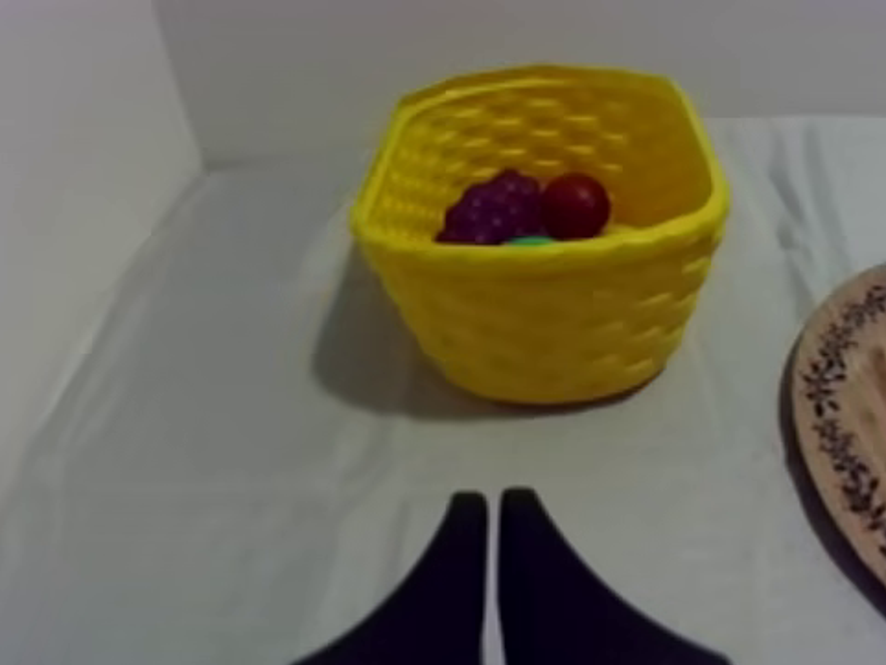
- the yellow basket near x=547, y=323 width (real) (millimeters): 183
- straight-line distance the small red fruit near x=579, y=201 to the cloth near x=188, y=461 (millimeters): 299
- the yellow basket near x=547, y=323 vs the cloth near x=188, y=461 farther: cloth
